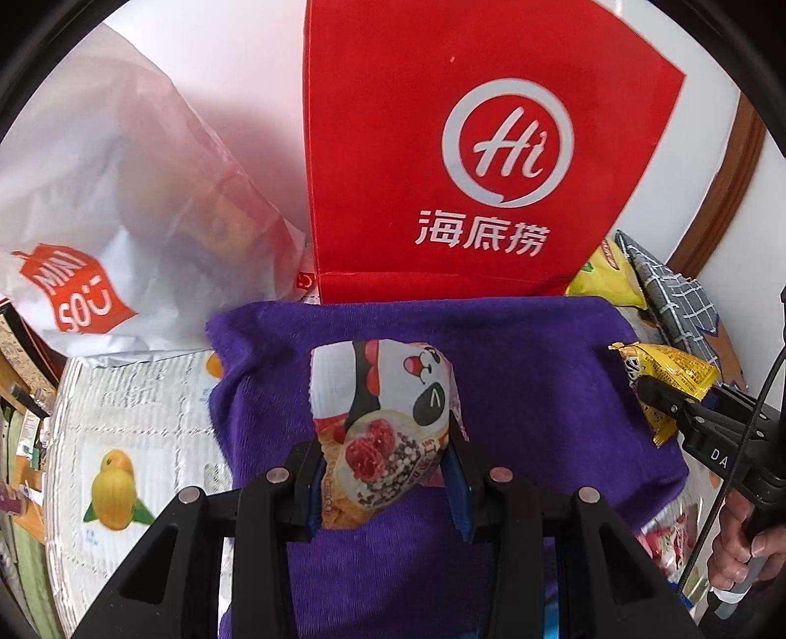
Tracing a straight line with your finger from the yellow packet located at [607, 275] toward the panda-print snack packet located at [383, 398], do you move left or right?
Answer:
Left.
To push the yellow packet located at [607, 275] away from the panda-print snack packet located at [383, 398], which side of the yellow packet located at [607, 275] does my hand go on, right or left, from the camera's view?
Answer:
Left.
